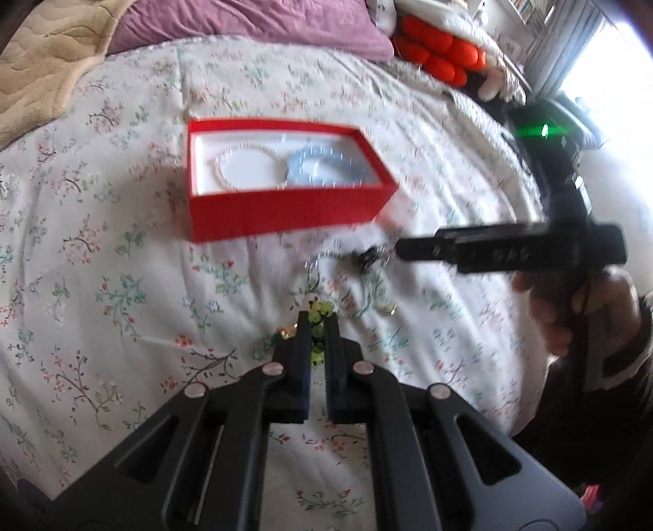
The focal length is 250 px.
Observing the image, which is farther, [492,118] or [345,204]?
[492,118]

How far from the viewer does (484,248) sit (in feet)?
0.369

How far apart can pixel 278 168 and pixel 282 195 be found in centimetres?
4.8

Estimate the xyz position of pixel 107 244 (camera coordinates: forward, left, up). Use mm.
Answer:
(151, 168, 10)

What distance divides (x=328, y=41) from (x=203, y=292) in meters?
0.692

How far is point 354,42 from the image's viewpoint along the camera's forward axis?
518 millimetres

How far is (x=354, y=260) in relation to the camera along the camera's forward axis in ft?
0.741

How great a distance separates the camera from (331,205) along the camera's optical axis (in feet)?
0.682

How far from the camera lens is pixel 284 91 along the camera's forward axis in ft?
1.053

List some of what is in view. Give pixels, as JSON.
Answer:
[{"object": "green bead bracelet", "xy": [318, 312]}]

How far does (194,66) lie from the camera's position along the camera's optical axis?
0.839ft

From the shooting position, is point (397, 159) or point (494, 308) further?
point (397, 159)

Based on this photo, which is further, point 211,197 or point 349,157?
point 349,157

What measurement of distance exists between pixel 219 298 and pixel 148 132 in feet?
0.724

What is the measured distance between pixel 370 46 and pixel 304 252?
0.730m

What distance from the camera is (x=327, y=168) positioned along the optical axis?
0.755ft

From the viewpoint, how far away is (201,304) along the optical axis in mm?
162

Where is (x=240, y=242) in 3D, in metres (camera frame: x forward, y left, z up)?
(0.201, 0.062, 0.012)
